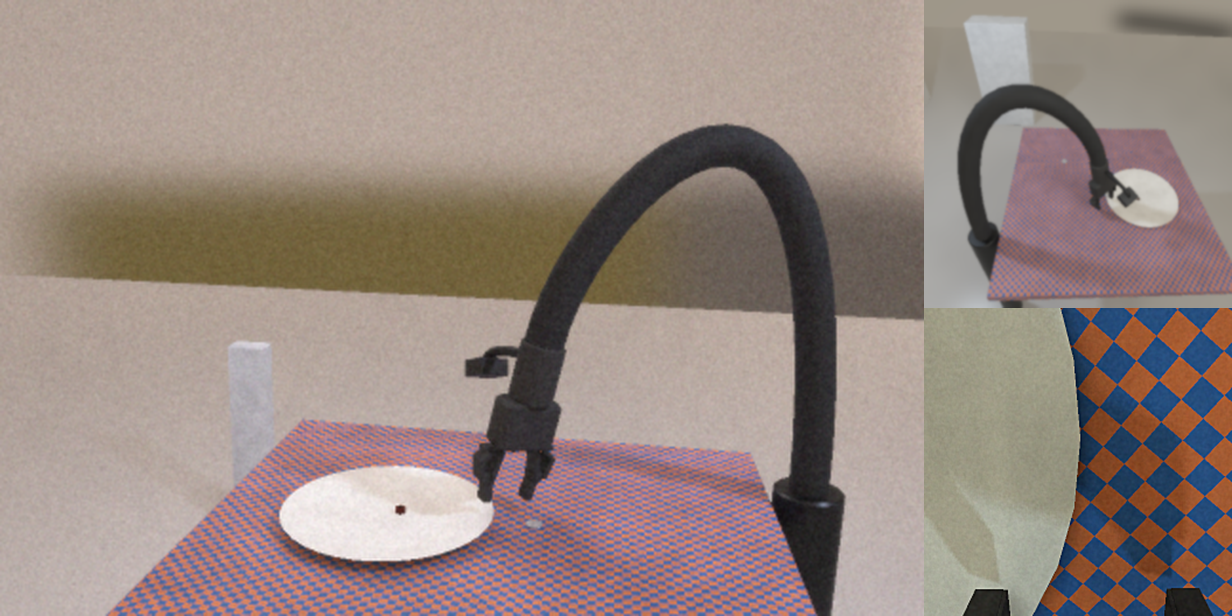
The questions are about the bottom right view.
I'm wondering how far the point at (1082, 364) is from the point at (956, 405).
[A] 0.8 inches
[B] 1.7 inches
B
I'm wondering how far the point at (938, 312) is from the point at (1197, 517).
[A] 2.0 inches
[B] 4.2 inches
B
I'm wondering how far the point at (977, 508) is from the point at (980, 432).
[A] 1.1 inches
[B] 1.8 inches
A
From where this photo was taken, how far away is the point at (1125, 315)?
[A] 11.0 inches
[B] 40.0 inches
[C] 5.8 inches
[D] 21.0 inches
C
At what distance from the camera does the point at (956, 405) appear?
[A] 6.1 inches
[B] 2.0 inches
[C] 2.9 inches
[D] 4.2 inches
A
